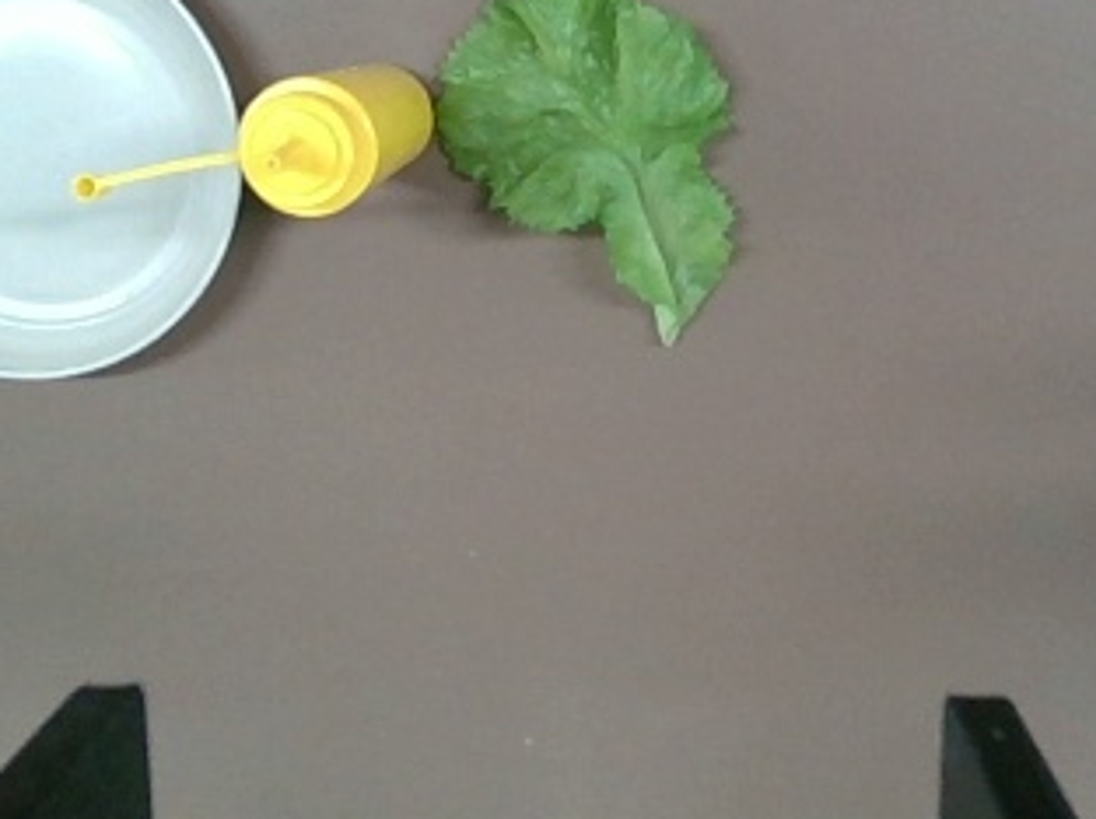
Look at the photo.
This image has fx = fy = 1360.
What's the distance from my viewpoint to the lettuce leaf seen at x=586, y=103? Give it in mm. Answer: 584 millimeters.
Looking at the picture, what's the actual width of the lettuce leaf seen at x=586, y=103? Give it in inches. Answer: 5.5 inches.
